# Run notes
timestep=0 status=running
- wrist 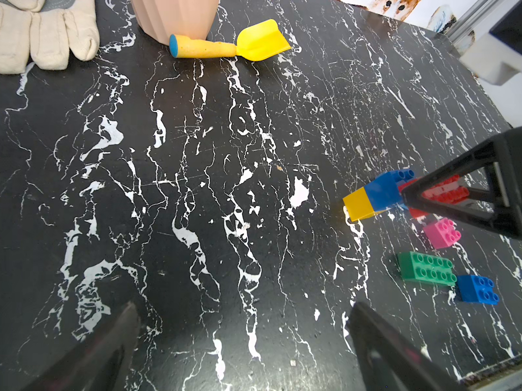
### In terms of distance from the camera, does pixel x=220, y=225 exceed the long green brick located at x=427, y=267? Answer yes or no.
No

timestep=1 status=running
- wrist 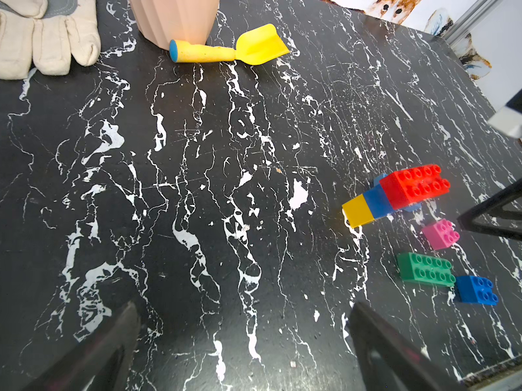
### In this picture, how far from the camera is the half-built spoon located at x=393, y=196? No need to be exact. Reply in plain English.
The image puts the half-built spoon located at x=393, y=196 at a depth of 0.23 m.

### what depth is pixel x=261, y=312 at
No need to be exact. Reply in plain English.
Pixel x=261, y=312 has a depth from the camera of 0.22 m.

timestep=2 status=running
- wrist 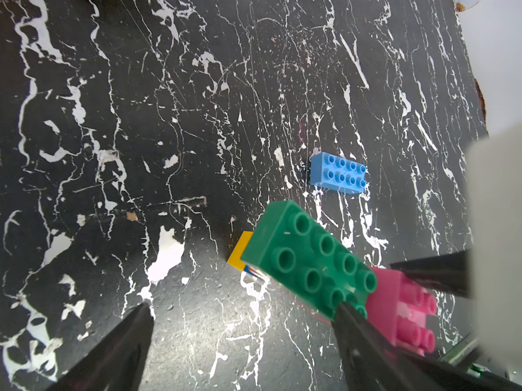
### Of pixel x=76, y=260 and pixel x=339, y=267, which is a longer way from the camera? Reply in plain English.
Depth comparison of pixel x=76, y=260 and pixel x=339, y=267: the farther is pixel x=76, y=260.

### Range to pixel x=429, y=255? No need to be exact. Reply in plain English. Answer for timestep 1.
From where the picture was taken, pixel x=429, y=255 is about 0.33 m away.

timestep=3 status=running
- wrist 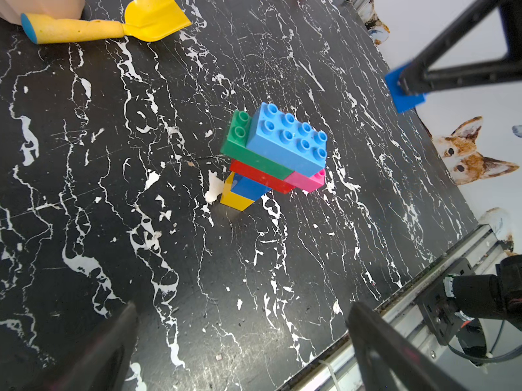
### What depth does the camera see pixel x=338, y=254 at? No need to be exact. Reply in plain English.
The range from the camera to pixel x=338, y=254 is 0.33 m.

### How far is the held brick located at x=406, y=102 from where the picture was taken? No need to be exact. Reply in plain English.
The distance from the camera to the held brick located at x=406, y=102 comes out to 0.18 m.

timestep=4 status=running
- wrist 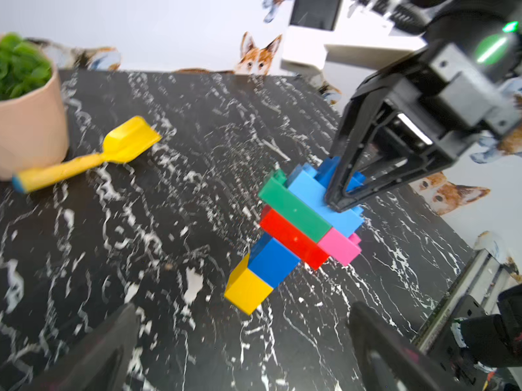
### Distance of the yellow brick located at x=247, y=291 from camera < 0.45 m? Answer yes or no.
Yes

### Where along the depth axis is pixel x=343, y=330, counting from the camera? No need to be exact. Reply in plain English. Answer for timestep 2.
The camera sees pixel x=343, y=330 at a depth of 0.09 m.

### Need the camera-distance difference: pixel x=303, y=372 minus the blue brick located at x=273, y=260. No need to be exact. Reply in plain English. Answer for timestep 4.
Seen from the camera, pixel x=303, y=372 lies further off than the blue brick located at x=273, y=260 by about 0.08 m.

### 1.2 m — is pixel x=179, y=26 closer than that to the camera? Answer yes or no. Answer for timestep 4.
Yes

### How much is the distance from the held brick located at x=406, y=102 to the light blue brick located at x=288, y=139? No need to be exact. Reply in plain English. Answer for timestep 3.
Between the held brick located at x=406, y=102 and the light blue brick located at x=288, y=139, the distance is 0.10 m.

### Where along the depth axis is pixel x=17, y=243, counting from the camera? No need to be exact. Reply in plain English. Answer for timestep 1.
The camera is separated from pixel x=17, y=243 by 0.17 m.

